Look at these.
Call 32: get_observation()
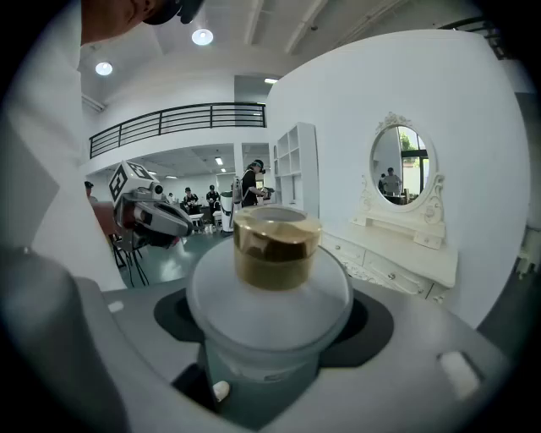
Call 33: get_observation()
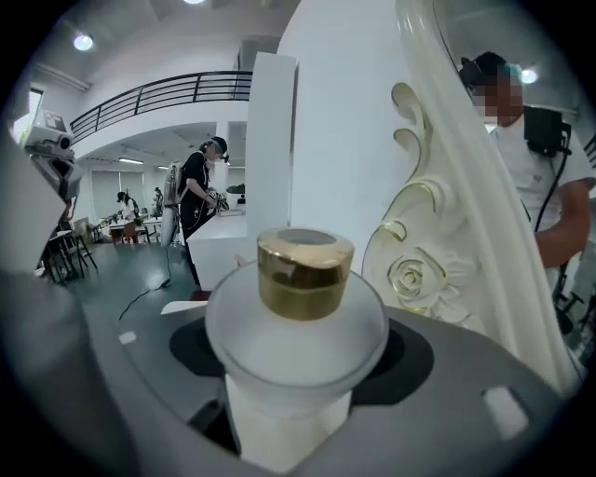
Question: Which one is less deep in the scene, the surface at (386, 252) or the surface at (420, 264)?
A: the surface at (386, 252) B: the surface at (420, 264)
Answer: B

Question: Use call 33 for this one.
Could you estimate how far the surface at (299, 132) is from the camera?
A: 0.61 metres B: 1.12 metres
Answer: A

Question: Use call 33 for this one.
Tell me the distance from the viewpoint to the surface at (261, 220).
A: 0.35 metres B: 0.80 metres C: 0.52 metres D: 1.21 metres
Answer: B

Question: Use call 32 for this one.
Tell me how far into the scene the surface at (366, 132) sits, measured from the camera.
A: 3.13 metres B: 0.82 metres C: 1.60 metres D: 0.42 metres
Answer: B

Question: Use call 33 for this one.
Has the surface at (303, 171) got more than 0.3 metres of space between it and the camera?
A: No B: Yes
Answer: B

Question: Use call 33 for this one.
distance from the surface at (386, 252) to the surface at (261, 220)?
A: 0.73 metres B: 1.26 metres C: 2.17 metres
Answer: A

